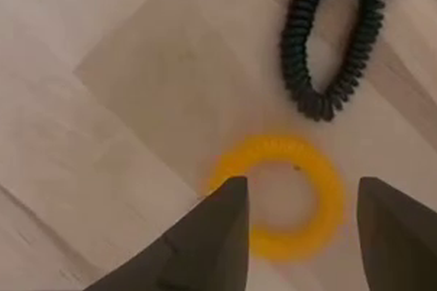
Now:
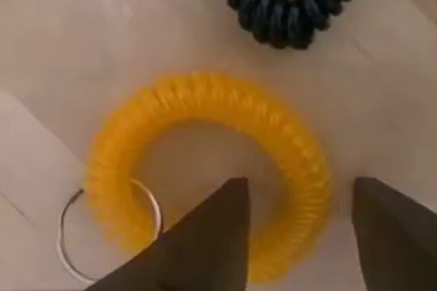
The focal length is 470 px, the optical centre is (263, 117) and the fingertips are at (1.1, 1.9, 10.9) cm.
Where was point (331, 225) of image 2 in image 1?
[343, 218]
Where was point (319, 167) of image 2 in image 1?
[336, 185]
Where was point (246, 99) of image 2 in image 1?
[296, 149]
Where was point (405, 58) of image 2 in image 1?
[381, 124]
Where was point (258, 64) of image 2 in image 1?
[304, 131]
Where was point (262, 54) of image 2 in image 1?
[307, 126]
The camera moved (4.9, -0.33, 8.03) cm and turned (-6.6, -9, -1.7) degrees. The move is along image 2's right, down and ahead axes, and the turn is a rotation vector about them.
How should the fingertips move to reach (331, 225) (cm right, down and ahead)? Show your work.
Same point in image 1: (343, 218)
Lens distortion: small
Without the rotation = (343, 218) rotated by (6.6, 9, 1.7) degrees = (417, 169)
Parallax in x = 417 - 331 = 86 px
Pixels from centre = 417 - 263 = 154 px
Depth = (focal length · move right - pixels from centre · move ahead) / parallax = (470 · 4.9 - 154 · 8.03) / 86 = (2303 - 1236.62) / 86 = 1066.38 / 86 = 12.4 cm
Right of the camera = (x - centre x) · depth / focal length = (331 - 263) · 12.4 / 470 = 1.8 cm
Down from the camera = (y - centre y) · depth / focal length = (225 - 117) · 12.4 / 470 = 2.8 cm
Offset = (right, down, depth) - fingertips = (1.8, 2.8, 12.4) - (1.1, 1.9, 10.9) = (0.7, 0.9, 1.5) cm
Is that point where the fingertips would close? maybe
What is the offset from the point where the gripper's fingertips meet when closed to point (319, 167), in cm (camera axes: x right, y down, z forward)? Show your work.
Same point in image 1: (336, 185)
Lens distortion: small
Without the rotation = (336, 185) rotated by (6.6, 9, 1.7) degrees = (412, 135)
Parallax in x = 412 - 319 = 93 px
Pixels from centre = 412 - 263 = 149 px
Depth = (focal length · move right - pixels from centre · move ahead) / parallax = (470 · 4.9 - 149 · 8.03) / 93 = (2303 - 1196.47) / 93 = 1106.53 / 93 = 11.9 cm
Right of the camera = (x - centre x) · depth / focal length = (319 - 263) · 11.9 / 470 = 1.4 cm
Down from the camera = (y - centre y) · depth / focal length = (167 - 117) · 11.9 / 470 = 1.3 cm
Offset = (right, down, depth) - fingertips = (1.4, 1.3, 11.9) - (1.1, 1.9, 10.9) = (0.3, -0.6, 1.0) cm
Is that point where the fingertips would close? maybe
